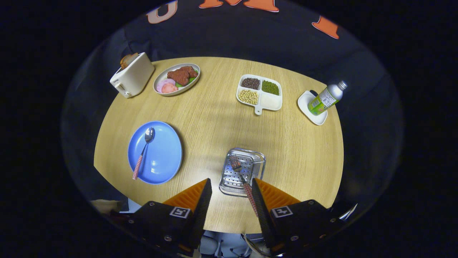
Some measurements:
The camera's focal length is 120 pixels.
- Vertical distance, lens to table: 0.299 m
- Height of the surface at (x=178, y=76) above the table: 0.028 m
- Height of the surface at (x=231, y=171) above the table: 0.018 m
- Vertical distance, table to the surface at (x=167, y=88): 0.015 m
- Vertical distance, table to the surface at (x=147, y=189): 0.000 m
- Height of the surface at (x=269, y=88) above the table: 0.018 m
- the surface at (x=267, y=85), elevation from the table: 0.017 m
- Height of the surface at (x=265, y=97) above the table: 0.018 m
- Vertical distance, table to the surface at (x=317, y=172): 0.000 m
